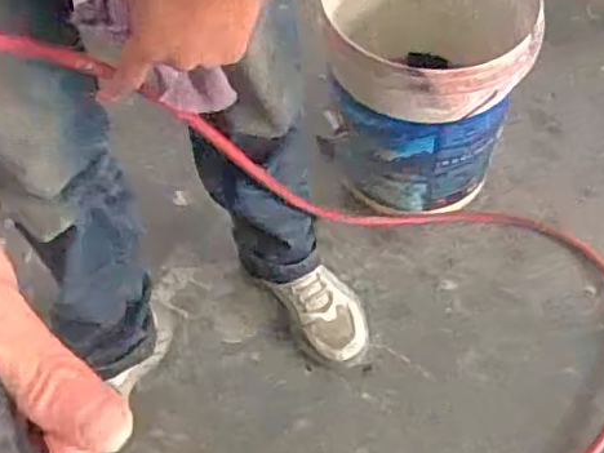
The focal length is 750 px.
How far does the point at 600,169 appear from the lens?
1323mm

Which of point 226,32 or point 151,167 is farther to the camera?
point 151,167

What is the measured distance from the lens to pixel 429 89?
3.051ft

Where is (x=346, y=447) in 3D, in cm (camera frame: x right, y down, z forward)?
(6.2, 30.5, 103.7)

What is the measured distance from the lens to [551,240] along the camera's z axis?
1.219 metres

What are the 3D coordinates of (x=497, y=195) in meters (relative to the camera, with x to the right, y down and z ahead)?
(0.334, -0.053, 1.258)

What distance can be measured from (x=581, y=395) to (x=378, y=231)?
1.308ft

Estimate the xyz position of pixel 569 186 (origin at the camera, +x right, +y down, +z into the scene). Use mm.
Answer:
(476, -71, 1296)

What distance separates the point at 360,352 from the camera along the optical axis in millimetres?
1083

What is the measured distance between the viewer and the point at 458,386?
3.582 ft

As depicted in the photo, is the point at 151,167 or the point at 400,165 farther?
the point at 151,167

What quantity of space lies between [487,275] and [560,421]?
25.6 centimetres

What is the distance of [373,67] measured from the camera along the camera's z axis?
37.45 inches

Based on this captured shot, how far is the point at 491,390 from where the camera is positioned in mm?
1082

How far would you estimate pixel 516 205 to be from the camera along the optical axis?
4.112ft

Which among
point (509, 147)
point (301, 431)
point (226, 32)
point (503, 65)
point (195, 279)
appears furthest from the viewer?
point (509, 147)

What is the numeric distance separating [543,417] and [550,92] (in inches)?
25.22

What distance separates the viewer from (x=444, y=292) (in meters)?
1.182

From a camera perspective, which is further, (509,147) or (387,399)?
(509,147)

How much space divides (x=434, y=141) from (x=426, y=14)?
0.251 meters

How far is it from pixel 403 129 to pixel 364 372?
35.5cm

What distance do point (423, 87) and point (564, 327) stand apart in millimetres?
469

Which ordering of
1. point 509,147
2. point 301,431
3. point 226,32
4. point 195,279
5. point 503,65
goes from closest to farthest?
1. point 226,32
2. point 503,65
3. point 301,431
4. point 195,279
5. point 509,147
